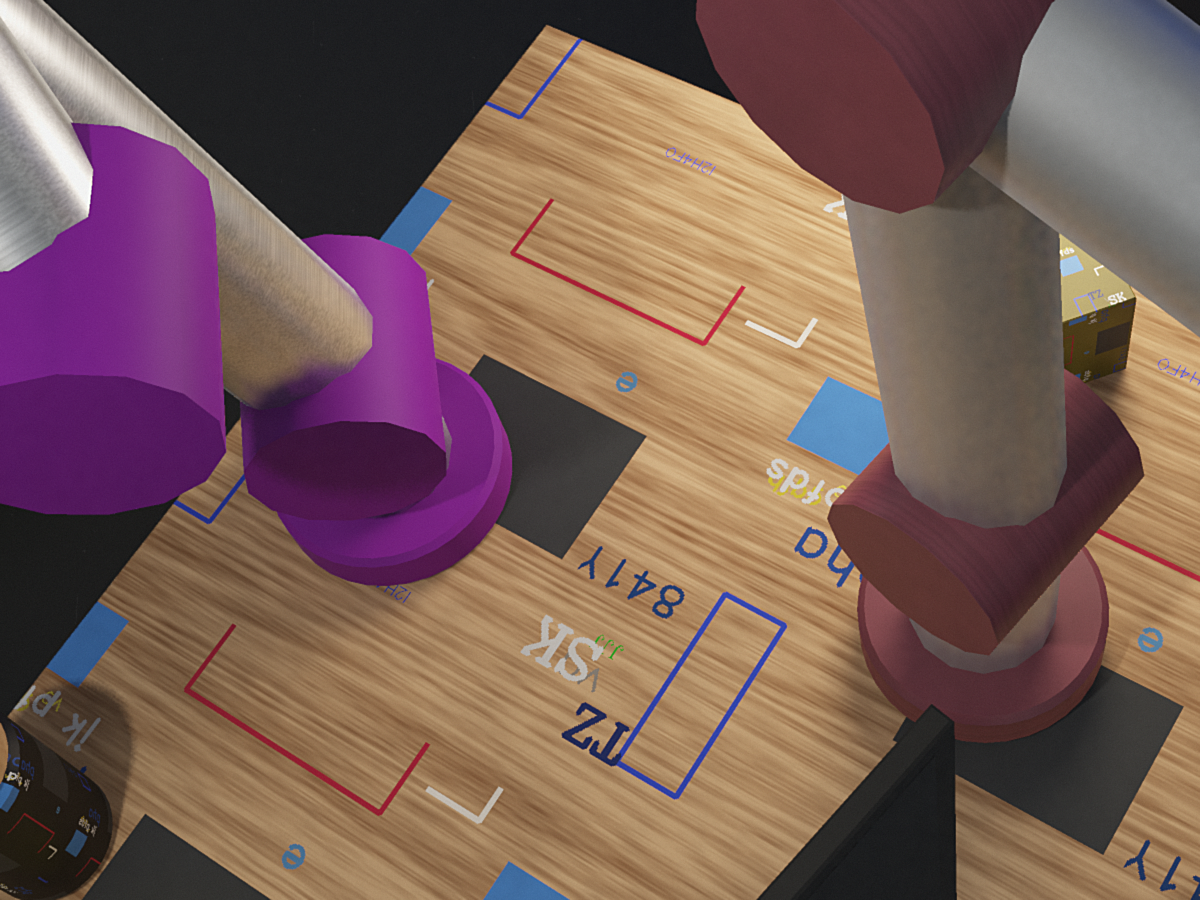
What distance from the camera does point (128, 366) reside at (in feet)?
2.24

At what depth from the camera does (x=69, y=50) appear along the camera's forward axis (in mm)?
771

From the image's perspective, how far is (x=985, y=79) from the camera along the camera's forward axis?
549 mm

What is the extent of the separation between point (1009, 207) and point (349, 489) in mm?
475

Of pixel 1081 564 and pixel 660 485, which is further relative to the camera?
pixel 660 485

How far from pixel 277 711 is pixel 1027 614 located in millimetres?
432

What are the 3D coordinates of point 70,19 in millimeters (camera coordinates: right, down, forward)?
(-741, -602, 2594)

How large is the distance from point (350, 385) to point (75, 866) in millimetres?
313

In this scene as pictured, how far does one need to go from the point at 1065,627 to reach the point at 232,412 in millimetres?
1447

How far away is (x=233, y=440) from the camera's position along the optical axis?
45.73 inches

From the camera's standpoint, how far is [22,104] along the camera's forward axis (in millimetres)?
702

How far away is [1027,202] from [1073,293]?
44.0cm

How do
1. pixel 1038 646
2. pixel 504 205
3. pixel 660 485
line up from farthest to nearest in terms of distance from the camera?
pixel 504 205
pixel 660 485
pixel 1038 646

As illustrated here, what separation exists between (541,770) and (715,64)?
1.698ft

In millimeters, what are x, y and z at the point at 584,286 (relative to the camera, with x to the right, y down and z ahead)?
(-10, -103, 1170)

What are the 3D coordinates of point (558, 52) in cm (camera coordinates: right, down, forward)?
(-2.8, -27.1, 126.3)

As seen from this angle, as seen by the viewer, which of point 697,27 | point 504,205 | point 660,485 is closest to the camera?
point 660,485

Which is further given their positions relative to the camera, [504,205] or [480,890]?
[504,205]

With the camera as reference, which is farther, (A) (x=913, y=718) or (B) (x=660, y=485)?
(B) (x=660, y=485)

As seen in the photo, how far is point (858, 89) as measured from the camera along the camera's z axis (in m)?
0.56

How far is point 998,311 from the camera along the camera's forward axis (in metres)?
0.68

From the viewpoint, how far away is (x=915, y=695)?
973 millimetres

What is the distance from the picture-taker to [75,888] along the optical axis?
1033 millimetres
